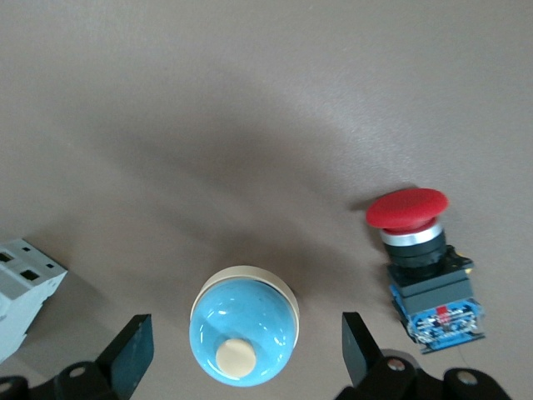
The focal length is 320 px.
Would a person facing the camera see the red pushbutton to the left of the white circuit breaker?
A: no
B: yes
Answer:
B
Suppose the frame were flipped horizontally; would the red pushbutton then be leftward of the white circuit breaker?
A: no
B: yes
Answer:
B
